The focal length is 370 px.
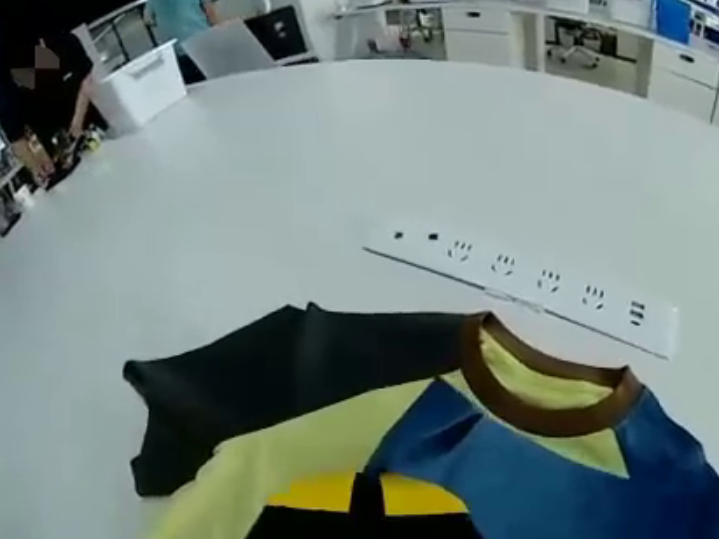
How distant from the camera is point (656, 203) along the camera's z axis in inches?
12.76

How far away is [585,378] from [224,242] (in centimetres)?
39.1

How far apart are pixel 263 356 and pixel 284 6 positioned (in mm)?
2560

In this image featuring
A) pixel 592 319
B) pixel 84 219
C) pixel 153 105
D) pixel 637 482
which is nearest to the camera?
pixel 637 482

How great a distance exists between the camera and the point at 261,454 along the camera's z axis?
228 mm

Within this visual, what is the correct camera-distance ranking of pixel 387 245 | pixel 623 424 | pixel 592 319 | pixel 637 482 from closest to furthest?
pixel 637 482, pixel 623 424, pixel 592 319, pixel 387 245

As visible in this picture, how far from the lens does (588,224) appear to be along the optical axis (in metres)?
0.32

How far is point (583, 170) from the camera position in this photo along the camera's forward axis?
0.38 metres

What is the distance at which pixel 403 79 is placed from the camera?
69.8 centimetres

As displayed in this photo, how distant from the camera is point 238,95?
88.9 cm

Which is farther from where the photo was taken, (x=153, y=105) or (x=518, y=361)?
(x=153, y=105)

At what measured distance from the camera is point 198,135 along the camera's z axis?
731 millimetres

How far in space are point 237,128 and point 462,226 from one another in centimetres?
54.8

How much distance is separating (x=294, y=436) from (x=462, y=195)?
0.29 m

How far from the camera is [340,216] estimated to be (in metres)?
0.40

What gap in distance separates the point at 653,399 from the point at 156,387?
0.39m

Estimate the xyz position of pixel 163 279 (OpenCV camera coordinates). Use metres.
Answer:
(-0.234, 0.008, 0.397)

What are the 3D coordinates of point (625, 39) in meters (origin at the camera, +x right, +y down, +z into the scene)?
(2.907, -2.644, 2.688)

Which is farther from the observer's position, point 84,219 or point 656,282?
point 84,219

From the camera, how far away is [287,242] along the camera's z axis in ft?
1.27

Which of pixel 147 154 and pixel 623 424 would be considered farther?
pixel 147 154

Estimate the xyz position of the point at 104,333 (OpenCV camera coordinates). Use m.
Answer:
(-0.304, 0.070, 0.357)

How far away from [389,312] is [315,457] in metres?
0.13
